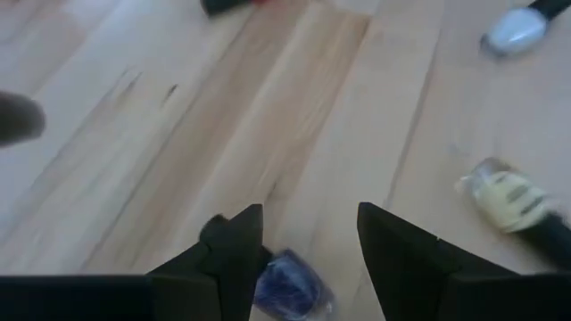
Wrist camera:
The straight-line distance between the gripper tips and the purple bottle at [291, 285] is 4 centimeters.
